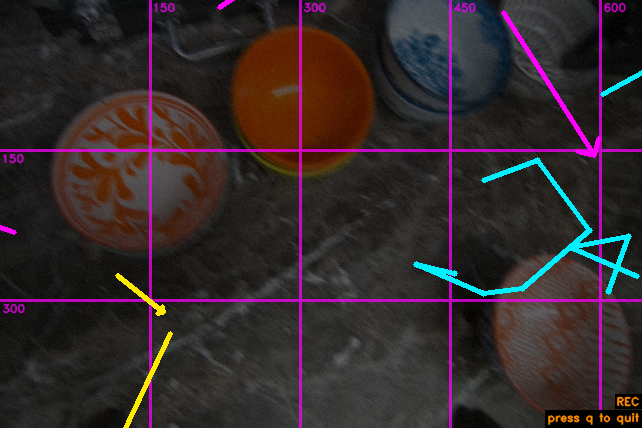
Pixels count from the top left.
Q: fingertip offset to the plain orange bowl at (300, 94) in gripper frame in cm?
1.0 centimeters right, 5.7 centimeters up and 25.4 centimeters forward
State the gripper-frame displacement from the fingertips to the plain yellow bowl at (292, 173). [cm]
0.3 centimeters right, 0.9 centimeters up and 19.1 centimeters forward
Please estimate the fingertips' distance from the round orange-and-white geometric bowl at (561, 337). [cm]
31.5 centimeters
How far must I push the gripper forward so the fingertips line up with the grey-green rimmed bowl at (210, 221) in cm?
15.4 centimeters
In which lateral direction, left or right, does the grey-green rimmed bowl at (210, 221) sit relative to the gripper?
left
